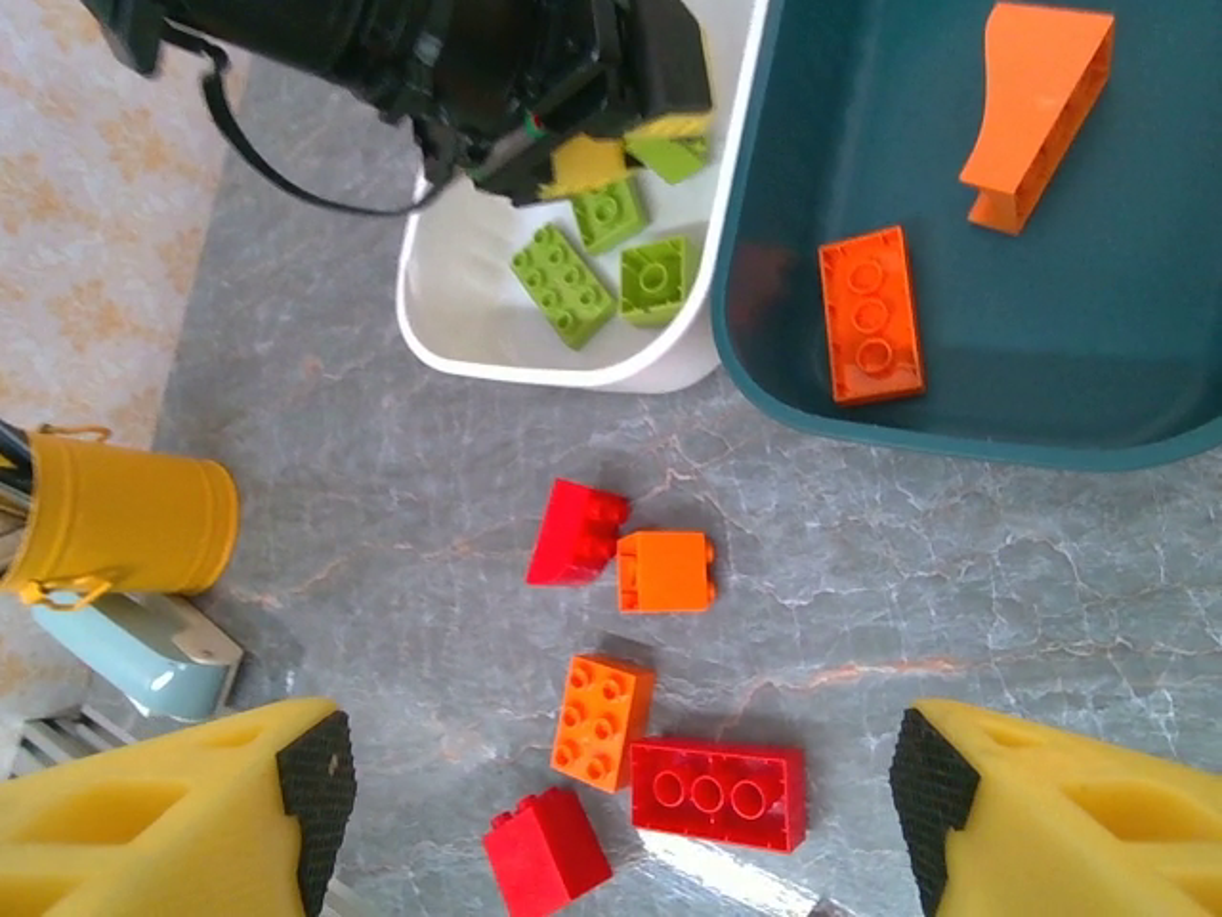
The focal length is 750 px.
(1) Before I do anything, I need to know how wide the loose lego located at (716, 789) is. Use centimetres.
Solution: 3.3 centimetres or so.
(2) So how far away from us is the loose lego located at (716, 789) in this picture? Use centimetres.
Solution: Its depth is about 28.0 centimetres.
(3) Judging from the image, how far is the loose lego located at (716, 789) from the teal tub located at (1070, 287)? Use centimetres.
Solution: Close to 22.1 centimetres.
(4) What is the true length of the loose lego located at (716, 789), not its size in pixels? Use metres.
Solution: 0.067 metres end to end.
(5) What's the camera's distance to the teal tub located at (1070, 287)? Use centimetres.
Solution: Roughly 25.8 centimetres.
